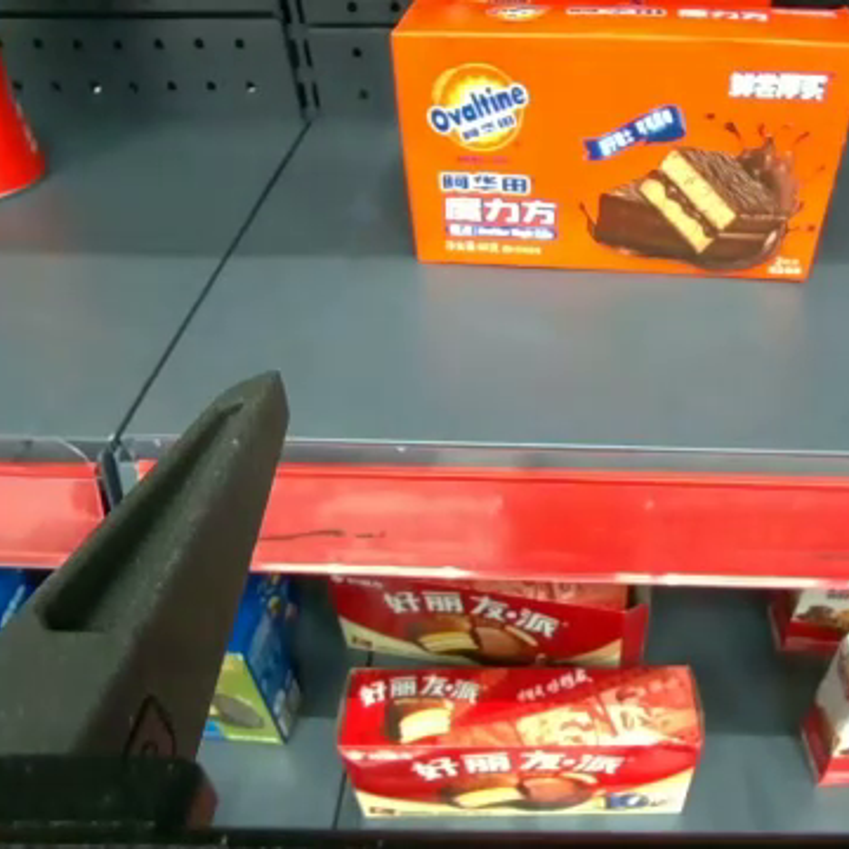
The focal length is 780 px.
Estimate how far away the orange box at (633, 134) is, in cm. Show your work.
Actual size ~ 17.0 cm
Endpoints: (402, 122), (842, 145)
Apparent size = sqrt((842 - 402)**2 + (145 - 122)**2) = 441 px
Depth = focal length * actual size / apparent size = 780 * 17.0 / 441 = 30.1 cm
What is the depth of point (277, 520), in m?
0.267
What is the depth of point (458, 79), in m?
0.293
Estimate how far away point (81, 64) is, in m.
0.478
